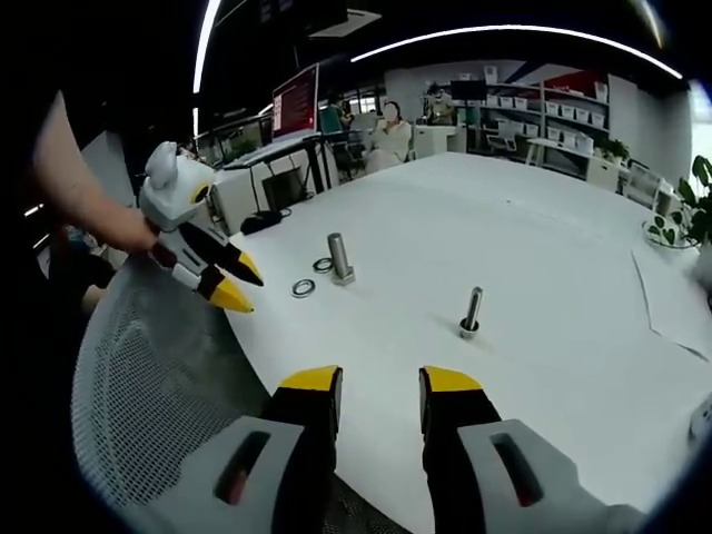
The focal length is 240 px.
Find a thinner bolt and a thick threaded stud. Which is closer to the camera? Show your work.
Thinner bolt: at (472, 313), depth: about 20.2 cm
Thick threaded stud: at (338, 256), depth: about 29.8 cm
Comparison: 20.2 < 29.8
Closer to the camera: thinner bolt
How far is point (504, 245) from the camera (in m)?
0.340
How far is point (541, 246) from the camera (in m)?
0.324
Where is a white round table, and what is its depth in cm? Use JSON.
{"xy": [535, 245], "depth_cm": 32.9}
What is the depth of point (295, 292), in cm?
31.6
